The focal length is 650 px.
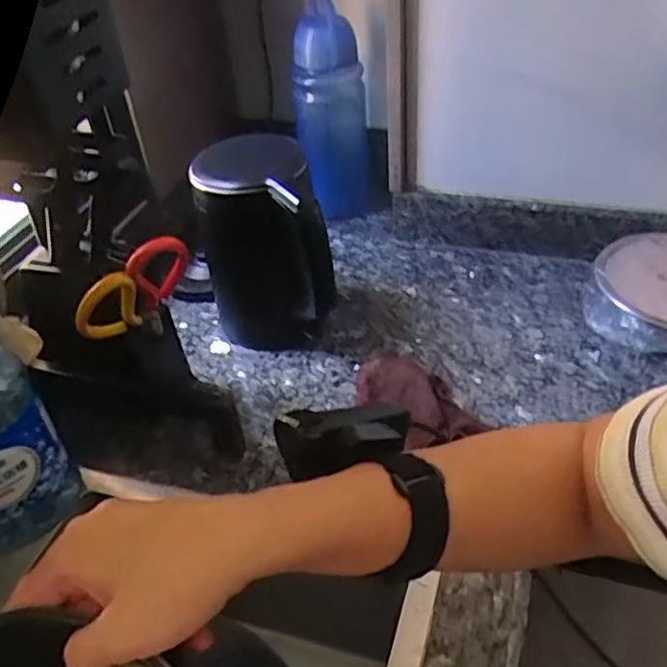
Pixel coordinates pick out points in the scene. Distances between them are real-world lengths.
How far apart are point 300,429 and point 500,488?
117mm

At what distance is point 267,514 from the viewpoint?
0.933ft

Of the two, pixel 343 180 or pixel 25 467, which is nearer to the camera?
pixel 25 467

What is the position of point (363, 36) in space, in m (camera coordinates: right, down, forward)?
(0.046, -0.458, 1.001)

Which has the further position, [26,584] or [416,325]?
[416,325]

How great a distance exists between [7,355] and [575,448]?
0.467 metres

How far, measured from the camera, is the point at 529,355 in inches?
30.28

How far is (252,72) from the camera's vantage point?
1041 millimetres

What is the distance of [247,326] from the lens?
804 millimetres

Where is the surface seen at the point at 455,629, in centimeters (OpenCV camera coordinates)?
(10.2, 24.7, 53.7)

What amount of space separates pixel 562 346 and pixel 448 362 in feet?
0.455

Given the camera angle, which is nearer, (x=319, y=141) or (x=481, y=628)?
(x=481, y=628)

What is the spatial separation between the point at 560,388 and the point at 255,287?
1.204 ft

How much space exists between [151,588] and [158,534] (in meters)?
0.022

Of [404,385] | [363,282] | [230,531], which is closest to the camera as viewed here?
[230,531]

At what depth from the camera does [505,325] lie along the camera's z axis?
2.662ft

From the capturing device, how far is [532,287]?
0.865 metres

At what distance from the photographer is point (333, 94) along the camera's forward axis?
94.7cm

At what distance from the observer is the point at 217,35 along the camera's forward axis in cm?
100.8

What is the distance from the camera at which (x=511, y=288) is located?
864 mm

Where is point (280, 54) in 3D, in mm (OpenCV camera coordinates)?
(-81, -427, 997)

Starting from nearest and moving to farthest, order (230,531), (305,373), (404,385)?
1. (230,531)
2. (404,385)
3. (305,373)

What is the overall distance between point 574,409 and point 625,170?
0.411m
